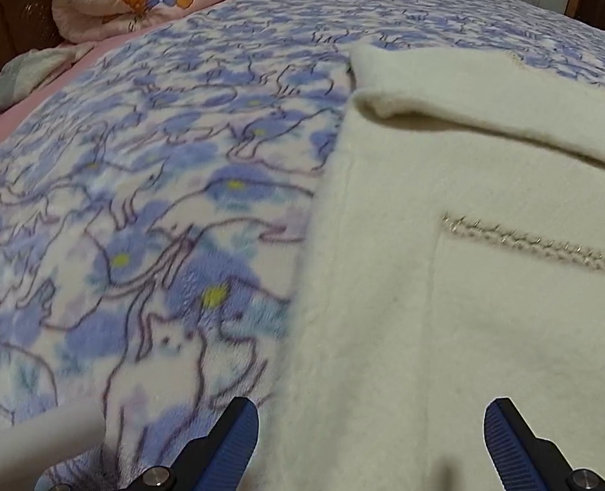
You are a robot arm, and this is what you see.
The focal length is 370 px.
Find a cream cardigan. Give the pixel, then the depth in centimetres. -> x=518, y=334, 15.5cm
